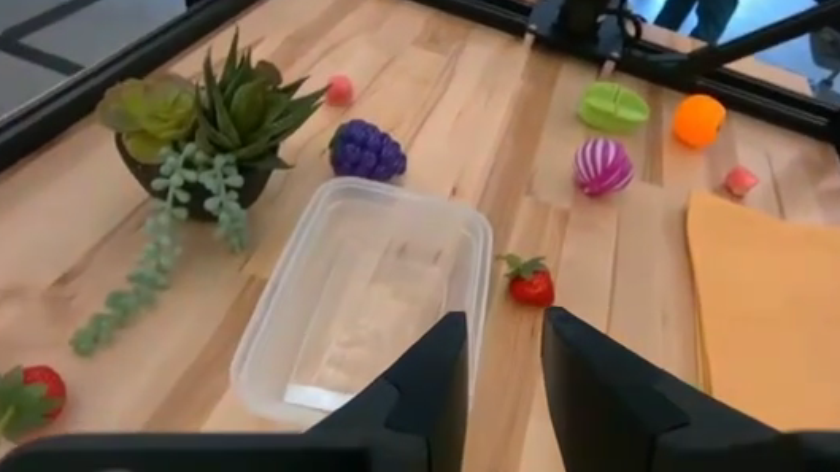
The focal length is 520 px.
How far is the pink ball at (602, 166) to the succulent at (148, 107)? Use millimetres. About 351 millimetres.
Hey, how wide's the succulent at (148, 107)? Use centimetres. About 5.3 centimetres.
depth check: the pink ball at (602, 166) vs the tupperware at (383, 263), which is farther The pink ball.
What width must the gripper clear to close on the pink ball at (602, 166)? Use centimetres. About 5.0 centimetres.
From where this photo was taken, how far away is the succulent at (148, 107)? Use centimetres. About 32.1 centimetres.
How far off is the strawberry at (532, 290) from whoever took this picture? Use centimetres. About 36.6 centimetres.
